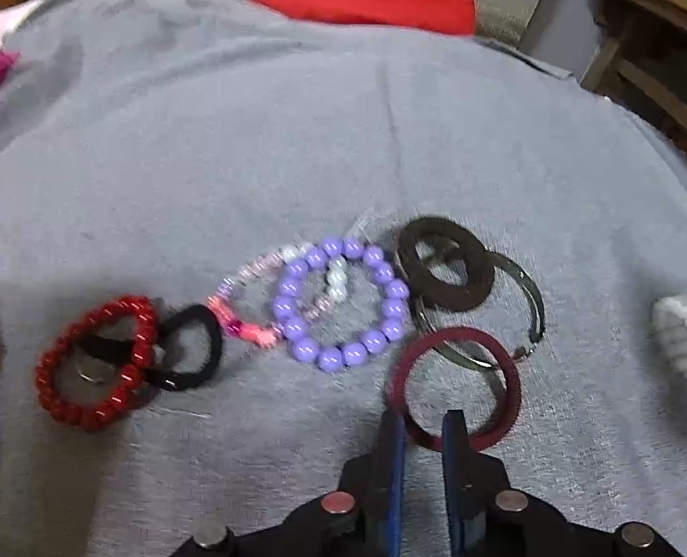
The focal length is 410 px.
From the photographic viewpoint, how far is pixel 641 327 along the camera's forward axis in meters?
0.183

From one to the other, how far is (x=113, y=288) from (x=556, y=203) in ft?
0.858

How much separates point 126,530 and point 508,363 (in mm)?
158

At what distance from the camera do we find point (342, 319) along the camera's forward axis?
166mm

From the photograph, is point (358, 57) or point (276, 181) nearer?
point (276, 181)

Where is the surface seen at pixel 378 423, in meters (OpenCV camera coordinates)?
(0.011, 0.051, 0.139)

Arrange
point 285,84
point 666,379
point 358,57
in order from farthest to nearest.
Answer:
point 358,57 → point 285,84 → point 666,379

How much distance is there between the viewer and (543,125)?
33.4 centimetres

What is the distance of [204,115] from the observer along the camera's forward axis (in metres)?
0.265

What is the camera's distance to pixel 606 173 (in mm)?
296

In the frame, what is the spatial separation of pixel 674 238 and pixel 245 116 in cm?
34.4

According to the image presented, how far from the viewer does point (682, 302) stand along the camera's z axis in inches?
8.07

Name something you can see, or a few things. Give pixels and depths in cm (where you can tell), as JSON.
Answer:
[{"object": "red bead bracelet", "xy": [84, 408]}, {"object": "grey cloth", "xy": [419, 126], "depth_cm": 28.1}, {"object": "thin metal hoop", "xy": [536, 307]}, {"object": "maroon ring", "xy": [509, 387]}]

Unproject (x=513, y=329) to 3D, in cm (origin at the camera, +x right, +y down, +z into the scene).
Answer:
(7.5, 2.2, 17.1)

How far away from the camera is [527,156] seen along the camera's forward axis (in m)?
0.280

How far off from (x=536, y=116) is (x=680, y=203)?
0.169m

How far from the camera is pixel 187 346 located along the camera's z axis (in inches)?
6.05

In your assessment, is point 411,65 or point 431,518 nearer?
point 431,518
